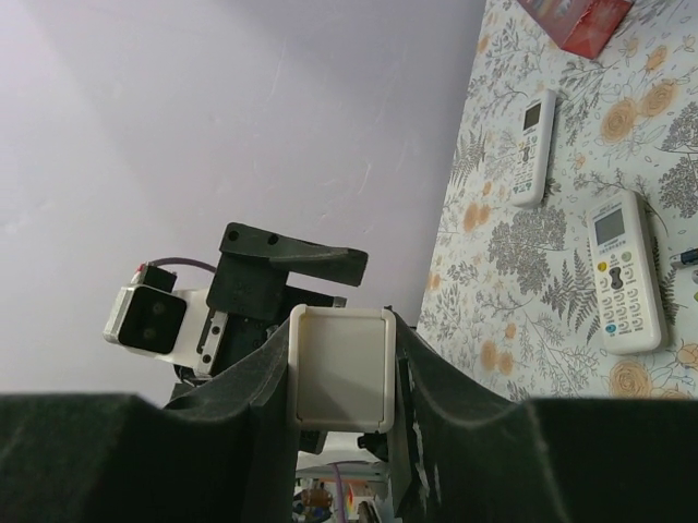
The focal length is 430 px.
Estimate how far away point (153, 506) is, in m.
0.037
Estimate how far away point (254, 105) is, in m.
0.723
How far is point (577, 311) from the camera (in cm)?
40.9
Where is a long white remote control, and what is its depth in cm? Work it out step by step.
Position in the image: (630, 313)
Edges: (612, 198), (638, 351)
Size in pixels = √((638 - 612)² + (351 - 198)²) = 155 px
Actual size ≈ 12.8 cm
Depth = focal length × actual size / size in pixels = 430 × 12.8 / 155 = 35.5 cm
